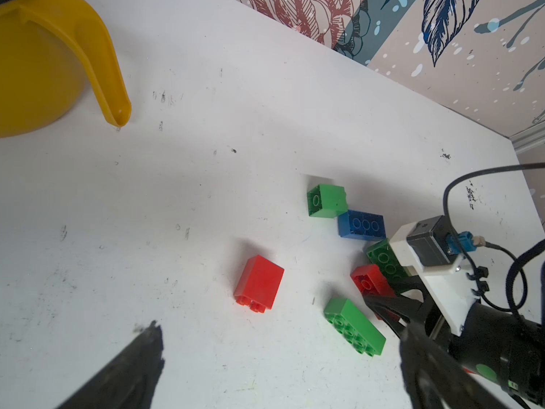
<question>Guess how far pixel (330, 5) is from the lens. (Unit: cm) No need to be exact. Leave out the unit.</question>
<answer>42</answer>
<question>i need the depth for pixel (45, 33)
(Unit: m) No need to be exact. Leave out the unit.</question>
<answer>0.16</answer>
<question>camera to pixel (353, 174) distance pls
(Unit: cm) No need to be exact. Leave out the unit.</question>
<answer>37</answer>
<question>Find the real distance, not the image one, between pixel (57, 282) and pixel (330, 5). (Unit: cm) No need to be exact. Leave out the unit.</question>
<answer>52</answer>
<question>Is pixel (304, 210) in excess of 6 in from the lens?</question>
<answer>yep</answer>
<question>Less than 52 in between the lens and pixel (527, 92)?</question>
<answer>yep</answer>
